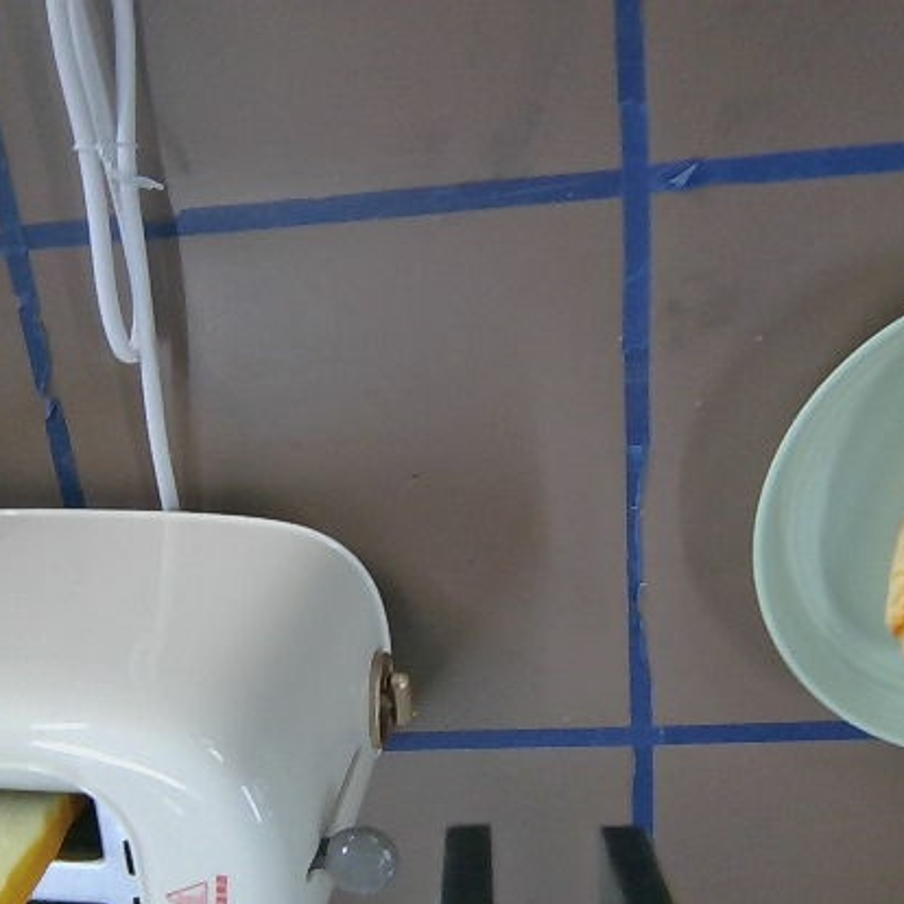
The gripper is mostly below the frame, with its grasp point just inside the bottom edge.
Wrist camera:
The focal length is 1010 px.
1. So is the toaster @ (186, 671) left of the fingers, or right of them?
Left
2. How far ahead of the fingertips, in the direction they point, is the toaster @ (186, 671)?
158 mm
